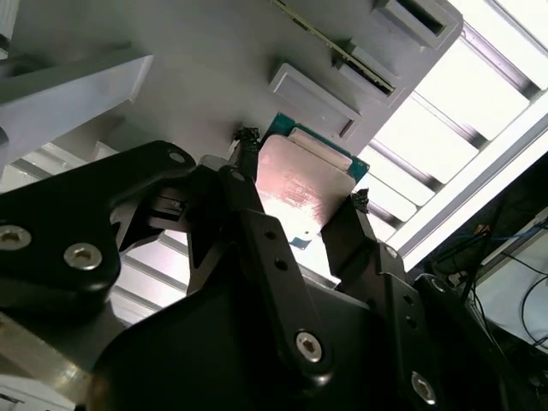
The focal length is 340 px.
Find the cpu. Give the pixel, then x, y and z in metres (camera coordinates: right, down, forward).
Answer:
(300,184), at (0.012, -0.008, 0.141)

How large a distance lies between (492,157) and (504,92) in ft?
0.144

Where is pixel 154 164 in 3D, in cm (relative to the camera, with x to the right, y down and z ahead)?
(-3.4, -1.1, 9.8)

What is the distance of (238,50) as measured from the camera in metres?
0.199

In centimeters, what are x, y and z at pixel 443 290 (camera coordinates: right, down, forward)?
(5.5, 2.8, 10.9)

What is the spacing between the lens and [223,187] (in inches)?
4.02

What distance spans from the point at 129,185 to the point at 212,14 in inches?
5.72

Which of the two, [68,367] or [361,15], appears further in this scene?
[361,15]

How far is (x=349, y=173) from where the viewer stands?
0.142 m

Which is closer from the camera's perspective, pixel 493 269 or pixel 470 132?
pixel 470 132

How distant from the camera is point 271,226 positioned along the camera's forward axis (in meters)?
0.090

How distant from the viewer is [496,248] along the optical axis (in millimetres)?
1003

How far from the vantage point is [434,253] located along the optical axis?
1202mm

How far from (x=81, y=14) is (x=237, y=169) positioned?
0.160 meters

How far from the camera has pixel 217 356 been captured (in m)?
0.061

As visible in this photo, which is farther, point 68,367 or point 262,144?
point 262,144

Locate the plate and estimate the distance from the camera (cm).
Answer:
(198, 52), 20.1 cm

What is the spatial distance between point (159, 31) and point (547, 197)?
1.211 meters

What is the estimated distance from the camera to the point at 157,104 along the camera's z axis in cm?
21.8
